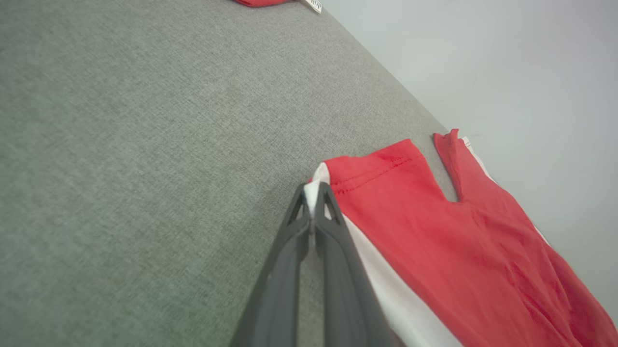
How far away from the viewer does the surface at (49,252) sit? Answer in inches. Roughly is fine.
3 in.
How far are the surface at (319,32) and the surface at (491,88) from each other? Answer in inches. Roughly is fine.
17 in.
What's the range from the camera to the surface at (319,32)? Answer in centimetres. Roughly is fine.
28 cm.
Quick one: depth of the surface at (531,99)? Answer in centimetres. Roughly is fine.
48 cm.
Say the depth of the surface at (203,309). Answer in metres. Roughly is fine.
0.10 m.
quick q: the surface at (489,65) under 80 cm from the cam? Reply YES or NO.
YES.
